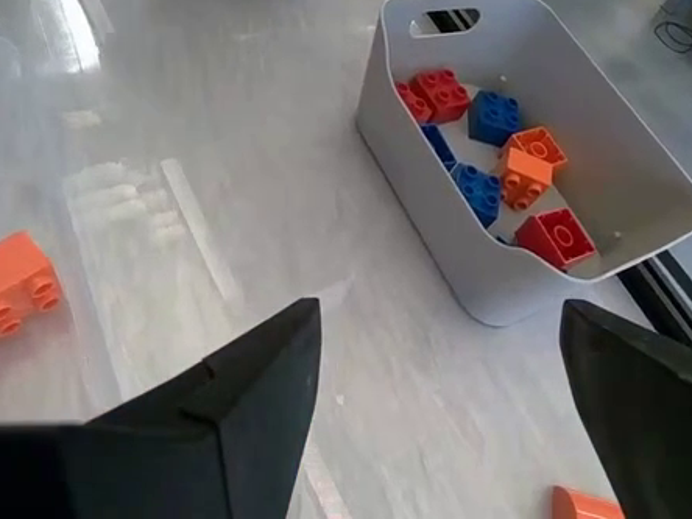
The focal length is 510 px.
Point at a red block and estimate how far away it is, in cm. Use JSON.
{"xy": [552, 236], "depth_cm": 28.5}
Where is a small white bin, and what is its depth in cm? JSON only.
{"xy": [631, 197], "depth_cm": 32.6}
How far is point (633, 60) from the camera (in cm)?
224.6
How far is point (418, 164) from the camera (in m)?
0.288
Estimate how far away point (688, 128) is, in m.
2.116
